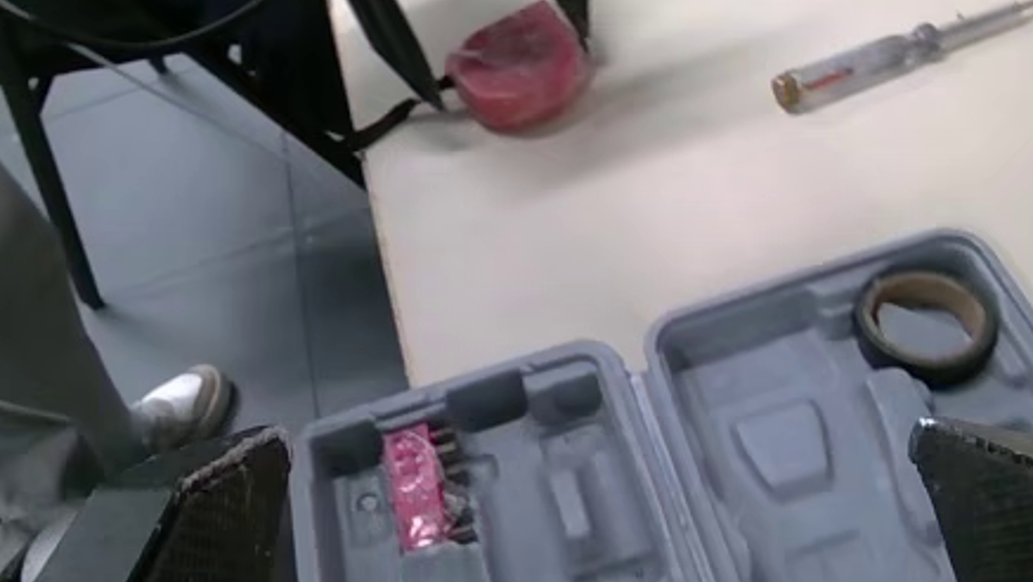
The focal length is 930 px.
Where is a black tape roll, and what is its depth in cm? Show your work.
Pixel: (932, 289)
Endpoints: (858, 300), (994, 349)
Size in the image = sqrt((994 - 858)**2 + (349 - 300)**2) = 145 px
Actual size ~ 4.5 cm
Distance = focal length * actual size / size in the image = 930 * 4.5 / 145 = 28.9 cm
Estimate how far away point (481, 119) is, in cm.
42.0
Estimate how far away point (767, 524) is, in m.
0.29
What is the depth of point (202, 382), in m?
1.24
